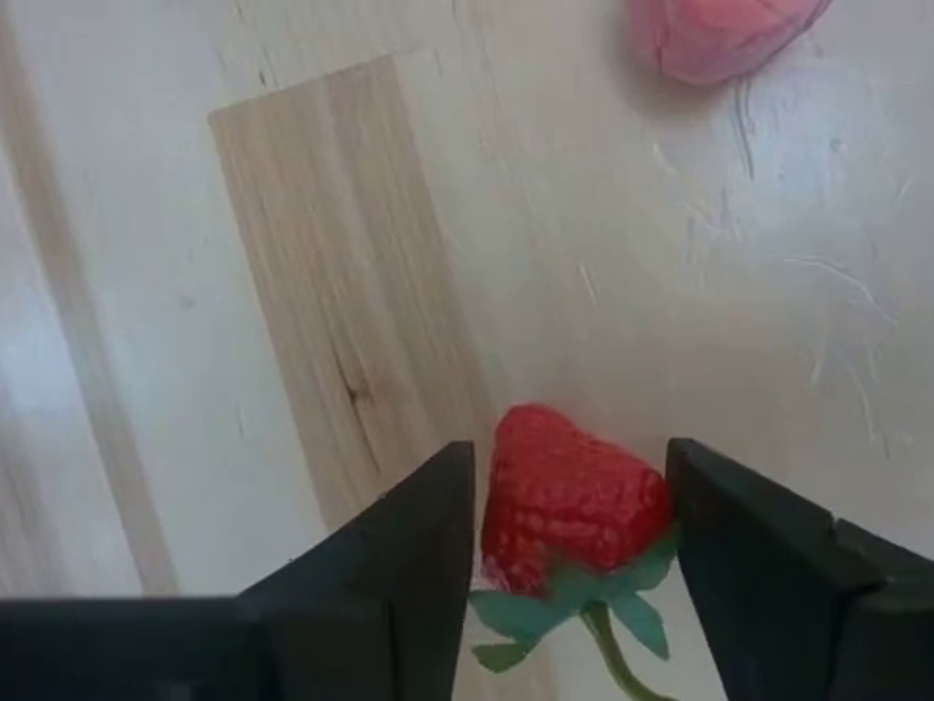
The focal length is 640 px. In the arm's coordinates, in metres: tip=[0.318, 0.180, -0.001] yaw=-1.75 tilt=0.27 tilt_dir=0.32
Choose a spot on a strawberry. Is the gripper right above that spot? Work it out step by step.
Strawberry: pixel (557, 501)
Going straight down, the gripper lands at: (574, 461)
Gap right in the image ≈ -0.002 m
Gap up in the image ≈ -0.002 m
Image right, in the arm's axes = (cos(yaw), sin(yaw)) = (cos(-1.75), sin(-1.75)) = (-0.178, -0.984)
Image up, in the arm's axes = (-sin(yaw), cos(yaw)) = (0.984, -0.178)
Move = gap right × image right + gap up × image up = -0.002 × (-0.178, -0.984) + (-0.002) × (0.984, -0.178) = (-0.002, 0.002) m
New position = tip + move = (0.318, 0.180) + (-0.002, 0.002) = (0.316, 0.182) m
Distance to move = √((-0.002)² + 0.002²) = 0.003 m
Lined up (within 0.02 m)? 0.003 < 0.02, so yes
